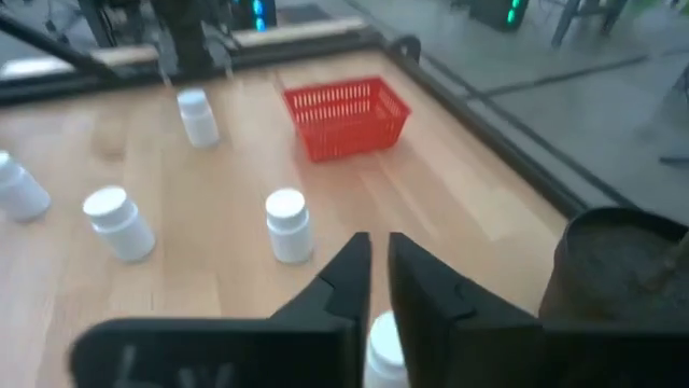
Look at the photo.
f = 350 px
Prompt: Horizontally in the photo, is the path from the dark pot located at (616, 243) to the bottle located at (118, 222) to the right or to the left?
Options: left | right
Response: left

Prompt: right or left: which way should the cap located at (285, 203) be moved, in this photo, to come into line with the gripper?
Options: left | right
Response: right

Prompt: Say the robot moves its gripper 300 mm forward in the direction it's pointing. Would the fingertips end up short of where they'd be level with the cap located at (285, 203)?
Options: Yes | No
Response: No

